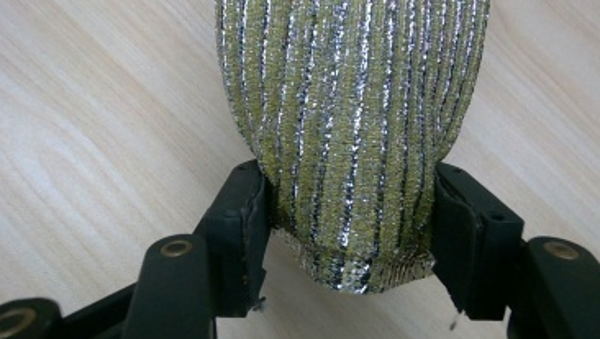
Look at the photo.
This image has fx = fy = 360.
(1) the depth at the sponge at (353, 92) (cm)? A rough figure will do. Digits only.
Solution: 7
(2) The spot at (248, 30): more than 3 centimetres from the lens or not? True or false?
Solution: True.
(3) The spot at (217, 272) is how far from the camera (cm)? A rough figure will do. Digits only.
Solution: 7
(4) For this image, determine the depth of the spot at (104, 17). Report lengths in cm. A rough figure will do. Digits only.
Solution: 15
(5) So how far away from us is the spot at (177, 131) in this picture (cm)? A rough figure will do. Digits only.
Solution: 14
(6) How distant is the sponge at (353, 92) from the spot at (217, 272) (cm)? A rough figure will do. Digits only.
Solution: 5
